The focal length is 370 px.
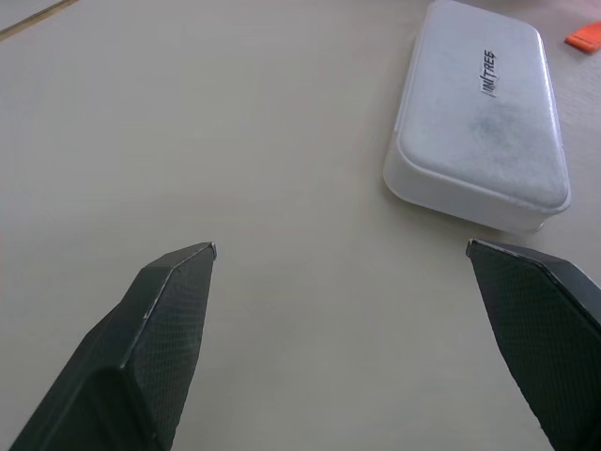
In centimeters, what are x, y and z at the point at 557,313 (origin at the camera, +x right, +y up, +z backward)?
(4.6, -1.6, -6.6)

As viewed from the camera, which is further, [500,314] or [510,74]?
[510,74]

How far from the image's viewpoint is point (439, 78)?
0.204m

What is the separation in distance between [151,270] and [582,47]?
0.388 m

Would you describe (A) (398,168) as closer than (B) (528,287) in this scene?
No

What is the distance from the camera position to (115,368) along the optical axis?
54mm

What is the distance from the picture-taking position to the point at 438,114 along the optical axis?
0.186 meters

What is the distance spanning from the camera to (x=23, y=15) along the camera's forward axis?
232 mm

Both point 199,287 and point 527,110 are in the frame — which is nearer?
point 199,287

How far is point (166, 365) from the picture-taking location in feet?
0.216

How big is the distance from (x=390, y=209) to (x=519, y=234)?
0.063 m

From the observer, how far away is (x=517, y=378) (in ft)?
0.251

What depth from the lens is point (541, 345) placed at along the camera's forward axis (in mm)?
70

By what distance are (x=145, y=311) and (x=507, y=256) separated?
7.6 centimetres

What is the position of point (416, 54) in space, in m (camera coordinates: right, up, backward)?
(0.069, 0.104, -0.220)

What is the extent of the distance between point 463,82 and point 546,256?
160mm

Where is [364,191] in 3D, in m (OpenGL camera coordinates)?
(0.033, 0.018, -0.189)

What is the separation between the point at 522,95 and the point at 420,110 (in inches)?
2.75

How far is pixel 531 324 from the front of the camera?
7.3cm

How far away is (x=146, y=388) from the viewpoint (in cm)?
5.9

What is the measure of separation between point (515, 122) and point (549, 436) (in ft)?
0.554
